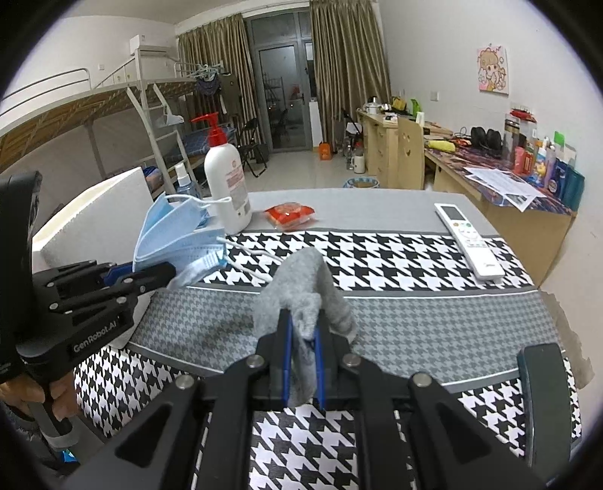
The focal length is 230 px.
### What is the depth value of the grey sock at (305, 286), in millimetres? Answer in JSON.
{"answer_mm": 129}

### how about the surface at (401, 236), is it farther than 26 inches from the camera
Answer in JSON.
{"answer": false}

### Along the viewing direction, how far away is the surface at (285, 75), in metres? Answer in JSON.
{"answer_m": 2.778}

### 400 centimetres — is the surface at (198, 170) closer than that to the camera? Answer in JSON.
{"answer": true}

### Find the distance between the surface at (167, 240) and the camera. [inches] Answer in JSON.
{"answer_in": 6.7}

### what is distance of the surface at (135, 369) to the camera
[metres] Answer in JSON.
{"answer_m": 0.181}

